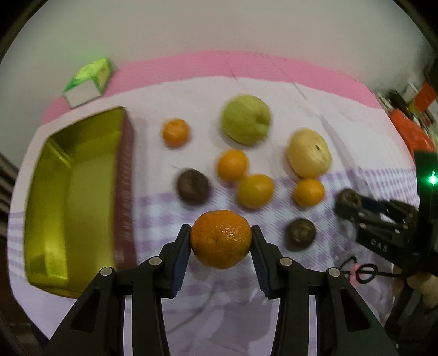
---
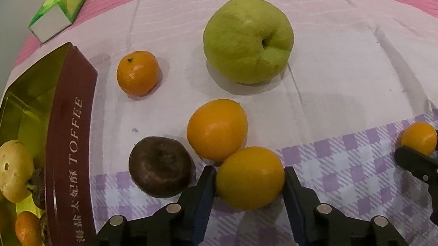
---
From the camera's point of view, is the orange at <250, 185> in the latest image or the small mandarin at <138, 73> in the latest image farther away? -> The small mandarin
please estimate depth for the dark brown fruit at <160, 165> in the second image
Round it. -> Approximately 11 centimetres
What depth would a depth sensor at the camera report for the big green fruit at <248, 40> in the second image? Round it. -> Approximately 11 centimetres
